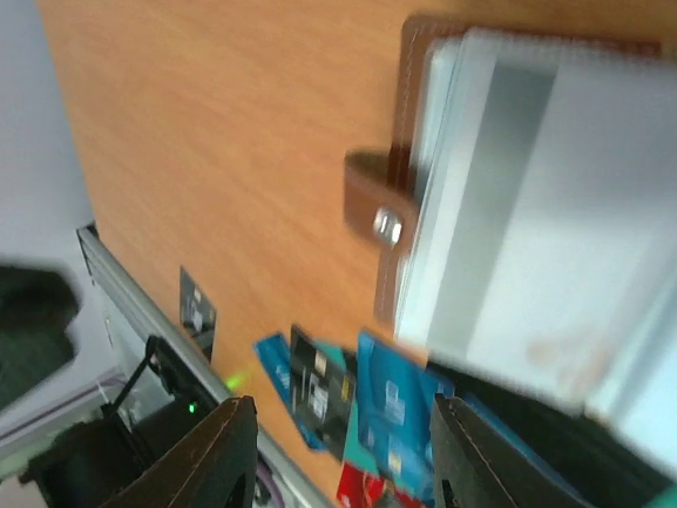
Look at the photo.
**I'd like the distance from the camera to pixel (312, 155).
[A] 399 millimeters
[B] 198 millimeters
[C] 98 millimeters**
B

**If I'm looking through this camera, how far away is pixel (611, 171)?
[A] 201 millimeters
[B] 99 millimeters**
B

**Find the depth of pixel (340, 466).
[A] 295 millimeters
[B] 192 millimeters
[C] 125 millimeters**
A

